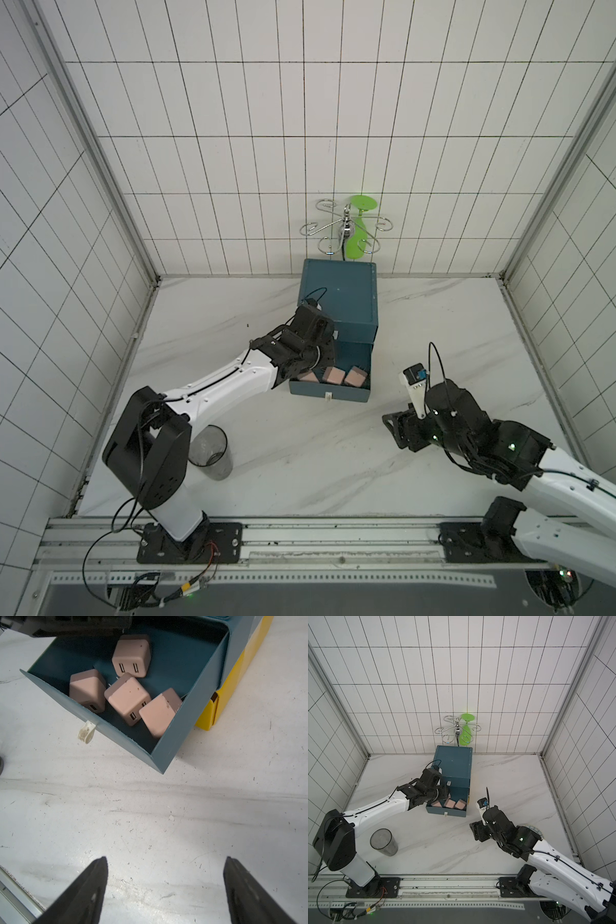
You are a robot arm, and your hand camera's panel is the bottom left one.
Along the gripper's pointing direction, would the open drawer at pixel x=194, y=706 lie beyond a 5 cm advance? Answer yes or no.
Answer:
yes
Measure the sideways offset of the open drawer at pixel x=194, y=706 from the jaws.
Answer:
right 2.7 cm
